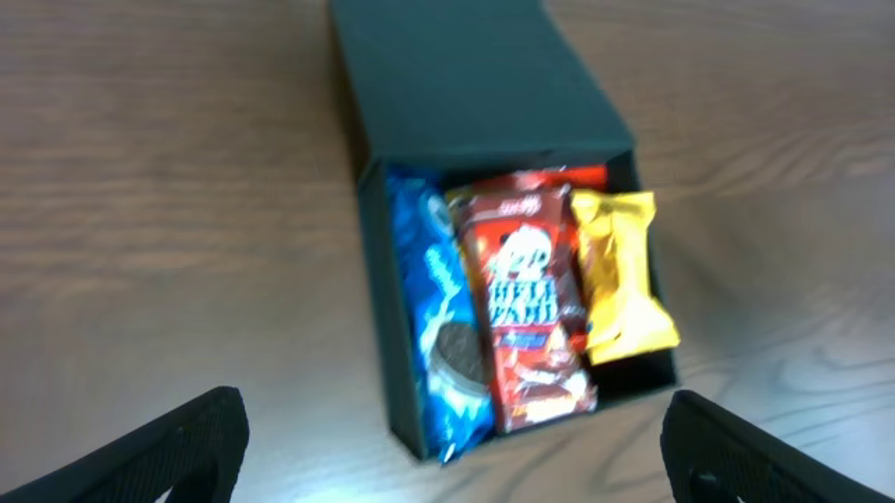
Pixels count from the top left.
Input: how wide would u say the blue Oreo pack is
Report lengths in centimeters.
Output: 3.7 centimeters
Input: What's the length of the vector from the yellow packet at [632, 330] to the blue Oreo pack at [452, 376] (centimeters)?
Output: 13.5 centimeters
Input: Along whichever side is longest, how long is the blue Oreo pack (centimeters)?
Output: 16.2 centimeters
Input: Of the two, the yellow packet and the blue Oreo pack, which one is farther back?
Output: the yellow packet
